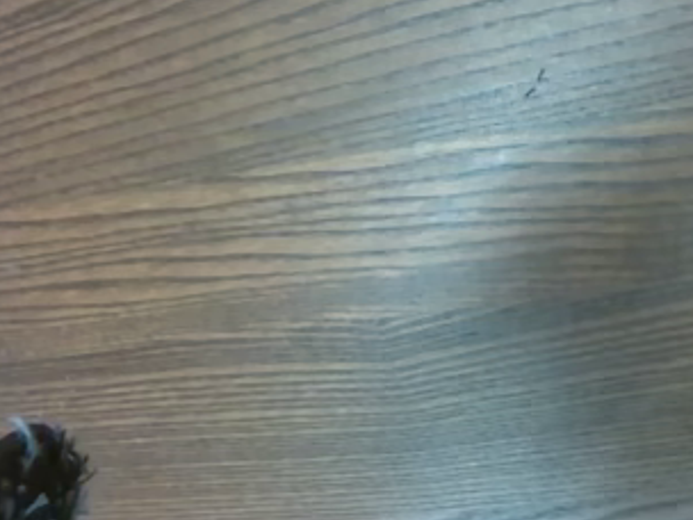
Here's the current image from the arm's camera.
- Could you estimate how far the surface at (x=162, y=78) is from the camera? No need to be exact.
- 34cm
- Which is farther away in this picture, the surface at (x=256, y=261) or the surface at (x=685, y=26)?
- the surface at (x=256, y=261)
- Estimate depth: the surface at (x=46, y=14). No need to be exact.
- 35cm
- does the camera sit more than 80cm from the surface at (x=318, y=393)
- no
